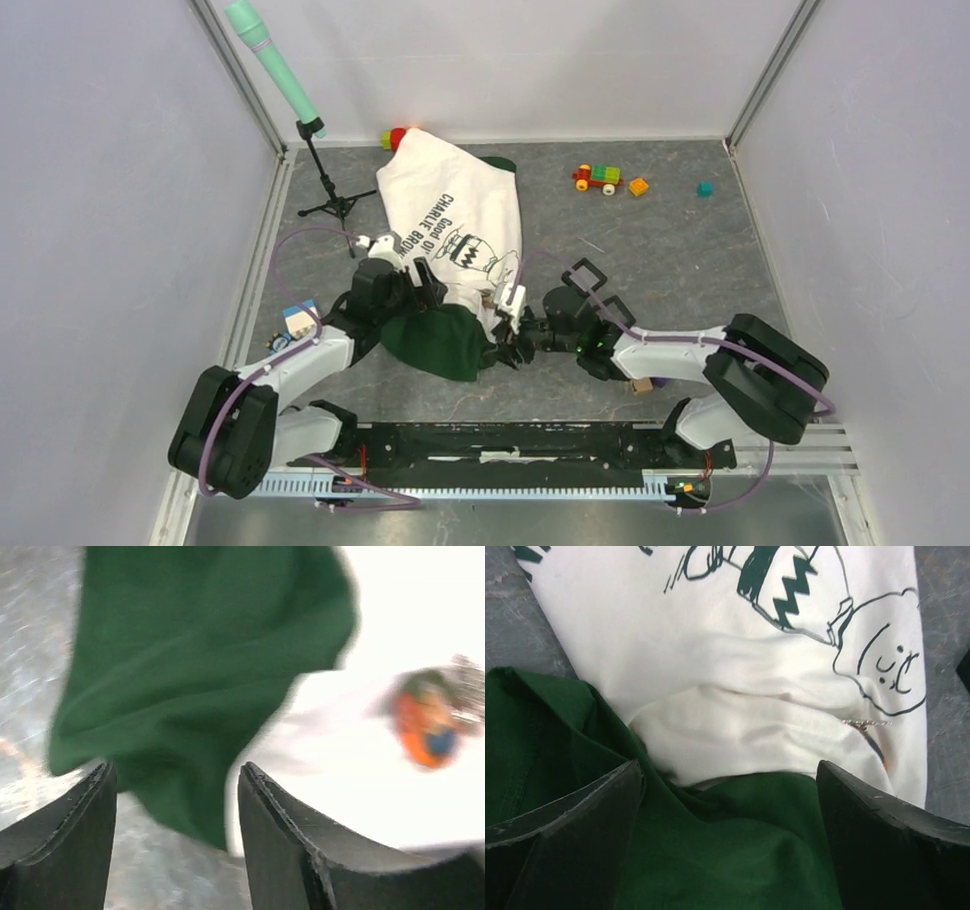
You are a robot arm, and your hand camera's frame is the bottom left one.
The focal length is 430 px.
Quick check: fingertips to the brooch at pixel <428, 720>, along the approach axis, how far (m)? About 0.039 meters.
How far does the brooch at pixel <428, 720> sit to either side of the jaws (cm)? Maybe 11.1 centimeters right.
